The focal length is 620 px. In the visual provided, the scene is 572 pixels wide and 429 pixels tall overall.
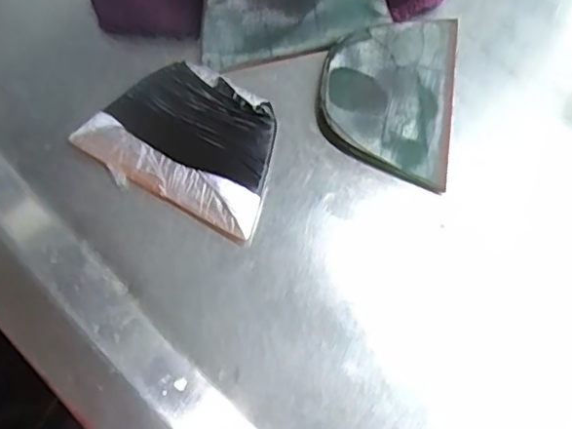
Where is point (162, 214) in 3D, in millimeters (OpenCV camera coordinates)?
(-52, 0, 264)

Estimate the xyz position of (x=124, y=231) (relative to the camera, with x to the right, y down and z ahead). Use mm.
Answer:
(-68, 7, 260)

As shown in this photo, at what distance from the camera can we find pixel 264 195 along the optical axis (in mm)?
265

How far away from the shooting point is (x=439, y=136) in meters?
0.273

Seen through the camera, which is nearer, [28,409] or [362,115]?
[362,115]

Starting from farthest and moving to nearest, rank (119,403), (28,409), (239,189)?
(28,409) > (239,189) > (119,403)

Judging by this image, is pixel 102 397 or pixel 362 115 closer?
pixel 102 397

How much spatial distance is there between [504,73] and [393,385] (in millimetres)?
153

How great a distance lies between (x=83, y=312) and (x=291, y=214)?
0.093 metres

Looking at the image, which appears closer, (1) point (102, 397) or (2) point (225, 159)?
(1) point (102, 397)

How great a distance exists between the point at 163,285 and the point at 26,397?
0.564m

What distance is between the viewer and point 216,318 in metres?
0.248

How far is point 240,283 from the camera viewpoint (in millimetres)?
253

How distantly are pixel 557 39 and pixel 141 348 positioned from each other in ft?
0.777

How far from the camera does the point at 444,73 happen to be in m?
0.282

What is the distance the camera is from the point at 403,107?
0.273 meters

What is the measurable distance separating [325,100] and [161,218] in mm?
88

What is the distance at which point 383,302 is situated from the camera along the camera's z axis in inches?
10.04

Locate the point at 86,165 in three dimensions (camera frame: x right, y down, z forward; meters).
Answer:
(-0.087, -0.021, 0.270)

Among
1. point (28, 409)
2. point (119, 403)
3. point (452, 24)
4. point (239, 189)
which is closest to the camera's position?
point (119, 403)

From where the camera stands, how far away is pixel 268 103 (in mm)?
277

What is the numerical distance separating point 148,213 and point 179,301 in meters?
0.041

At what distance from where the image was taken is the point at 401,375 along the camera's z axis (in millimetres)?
246
